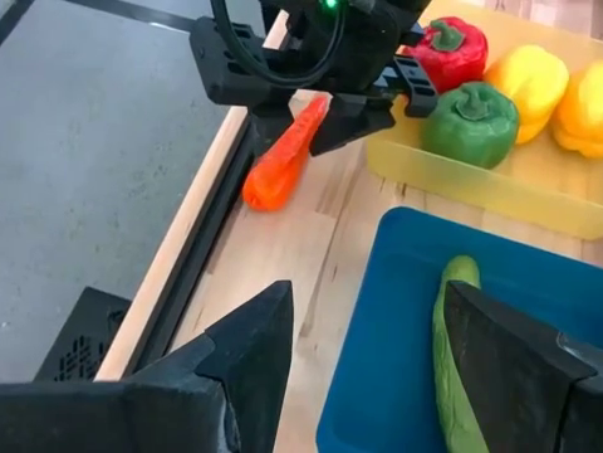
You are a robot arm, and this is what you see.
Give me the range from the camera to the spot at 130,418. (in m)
0.037

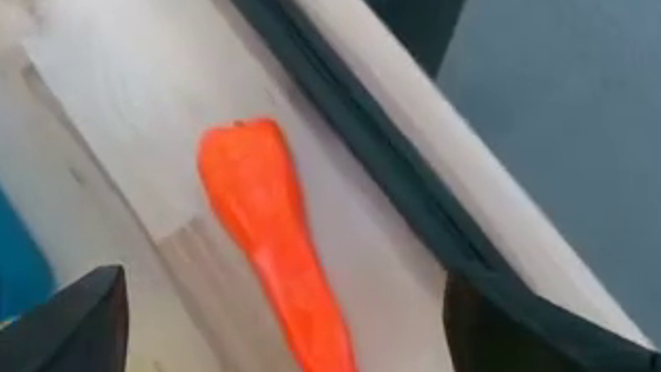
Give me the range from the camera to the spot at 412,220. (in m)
0.294

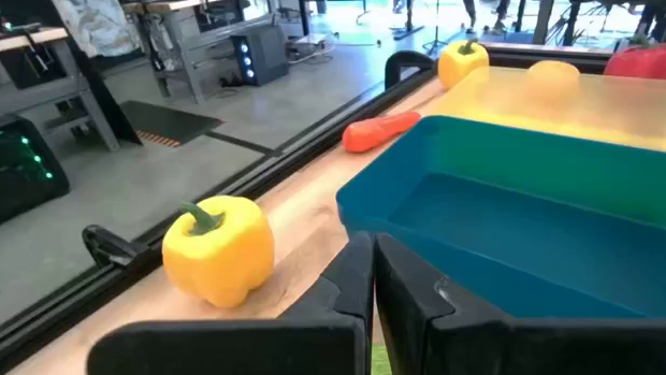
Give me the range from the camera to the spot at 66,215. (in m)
2.036

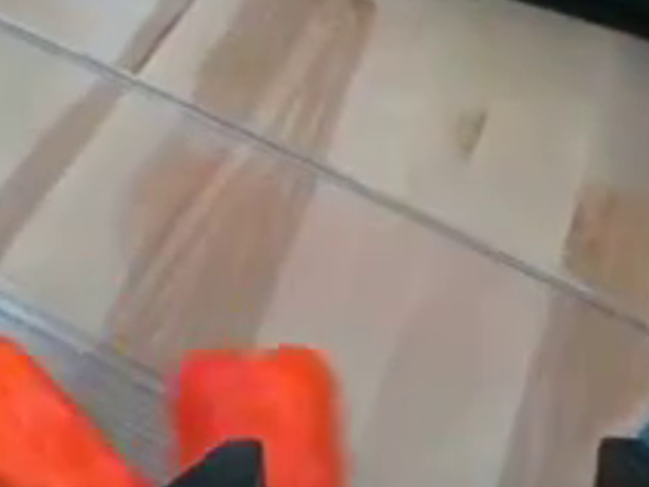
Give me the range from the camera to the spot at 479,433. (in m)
0.311

